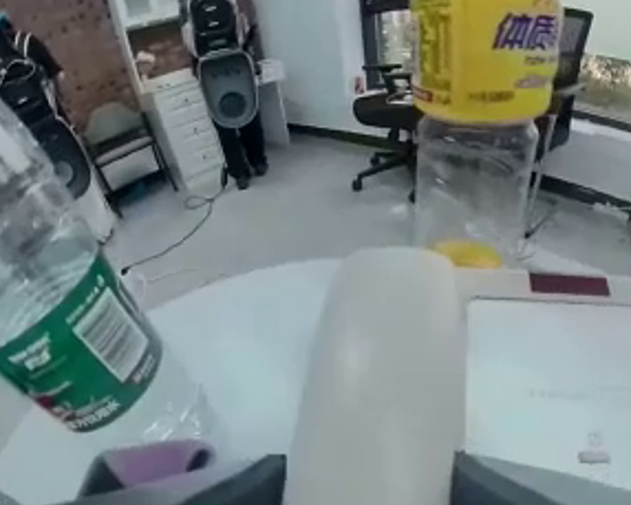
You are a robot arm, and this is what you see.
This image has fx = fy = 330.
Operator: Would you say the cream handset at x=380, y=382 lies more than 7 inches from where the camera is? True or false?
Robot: false
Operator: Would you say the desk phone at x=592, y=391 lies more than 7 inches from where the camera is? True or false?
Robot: false
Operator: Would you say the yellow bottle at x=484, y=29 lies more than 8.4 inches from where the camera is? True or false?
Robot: false
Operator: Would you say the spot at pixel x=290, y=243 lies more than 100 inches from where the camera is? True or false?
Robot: false
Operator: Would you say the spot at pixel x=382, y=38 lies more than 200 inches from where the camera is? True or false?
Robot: false
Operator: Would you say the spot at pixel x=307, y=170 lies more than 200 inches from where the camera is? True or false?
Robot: false
